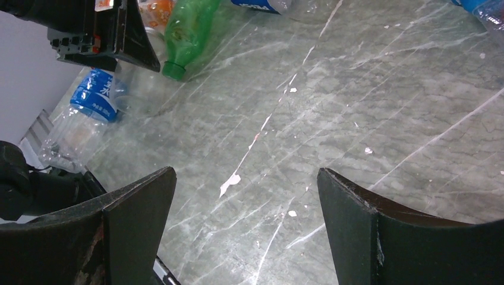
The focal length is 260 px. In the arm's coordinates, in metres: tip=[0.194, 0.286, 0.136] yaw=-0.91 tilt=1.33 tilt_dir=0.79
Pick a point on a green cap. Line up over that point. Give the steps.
Green cap: at (173, 71)
Spot straight below the gripper: (309, 208)
Offset right in the image ~ -0.183 m
Offset up in the image ~ 0.212 m
Image right, in the arm's axes = (cos(yaw), sin(yaw)) = (cos(-0.91), sin(-0.91)) = (0.614, -0.790)
Image up, in the arm's axes = (-sin(yaw), cos(yaw)) = (0.790, 0.614)
Move = offset right * image right + offset up * image up = -0.183 * (0.614, -0.790) + 0.212 * (0.790, 0.614) = (0.055, 0.275) m
New position = tip + move = (0.194, 0.286) + (0.055, 0.275) = (0.249, 0.561) m
Distance to move = sqrt(0.055**2 + 0.275**2) = 0.280 m
Already lined up (within 0.02 m)? 0.280 >= 0.02, so no
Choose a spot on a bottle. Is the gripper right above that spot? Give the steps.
Bottle: at (189, 22)
Spot straight below the gripper: (309, 208)
Offset right in the image ~ -0.136 m
Offset up in the image ~ 0.263 m
Image right, in the arm's axes = (cos(yaw), sin(yaw)) = (cos(-0.91), sin(-0.91)) = (0.614, -0.790)
Image up, in the arm's axes = (-sin(yaw), cos(yaw)) = (0.790, 0.614)
Move = offset right * image right + offset up * image up = -0.136 * (0.614, -0.790) + 0.263 * (0.790, 0.614) = (0.124, 0.269) m
New position = tip + move = (0.194, 0.286) + (0.124, 0.269) = (0.318, 0.555) m
Distance to move = sqrt(0.124**2 + 0.269**2) = 0.296 m
Lined up (within 0.02 m)? 0.296 >= 0.02, so no
